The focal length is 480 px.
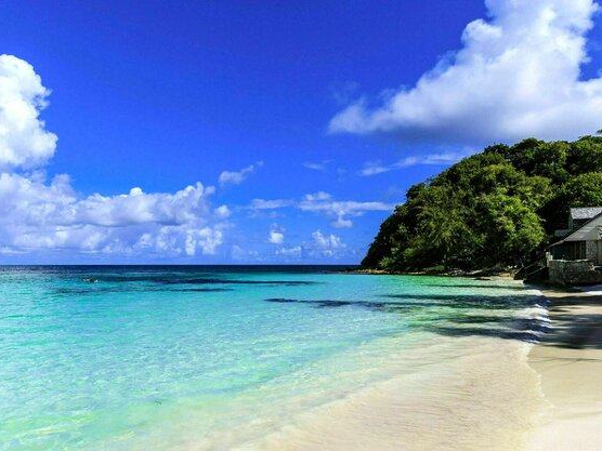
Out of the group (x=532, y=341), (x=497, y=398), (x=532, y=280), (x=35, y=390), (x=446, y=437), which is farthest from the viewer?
(x=532, y=280)

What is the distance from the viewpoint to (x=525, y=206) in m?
46.9

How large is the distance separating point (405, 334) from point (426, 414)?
646cm

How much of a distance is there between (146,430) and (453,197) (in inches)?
2296

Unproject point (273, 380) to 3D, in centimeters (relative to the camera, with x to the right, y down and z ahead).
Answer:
(-42, 239, 748)

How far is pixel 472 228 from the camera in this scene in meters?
54.1

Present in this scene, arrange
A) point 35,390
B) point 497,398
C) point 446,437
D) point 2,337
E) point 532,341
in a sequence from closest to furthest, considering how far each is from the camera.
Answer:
point 446,437 → point 497,398 → point 35,390 → point 532,341 → point 2,337

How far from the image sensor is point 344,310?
18244 mm

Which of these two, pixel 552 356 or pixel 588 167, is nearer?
pixel 552 356

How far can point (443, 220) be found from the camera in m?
55.8

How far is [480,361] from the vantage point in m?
8.14

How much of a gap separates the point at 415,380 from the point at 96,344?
764cm

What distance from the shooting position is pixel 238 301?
2414cm

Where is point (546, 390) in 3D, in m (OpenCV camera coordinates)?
(3.10, 2.09, 5.97)

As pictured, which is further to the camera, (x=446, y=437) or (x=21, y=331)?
(x=21, y=331)

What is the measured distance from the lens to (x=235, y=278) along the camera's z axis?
61.5m

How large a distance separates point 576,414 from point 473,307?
13.9 metres

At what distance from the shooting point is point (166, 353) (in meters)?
9.99

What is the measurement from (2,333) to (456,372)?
1197 cm

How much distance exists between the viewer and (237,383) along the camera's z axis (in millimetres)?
7337

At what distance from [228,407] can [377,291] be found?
24.2 metres

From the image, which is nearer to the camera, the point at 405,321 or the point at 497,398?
the point at 497,398

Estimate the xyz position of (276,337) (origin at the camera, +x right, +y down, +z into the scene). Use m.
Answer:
(-0.57, 2.72, 11.70)
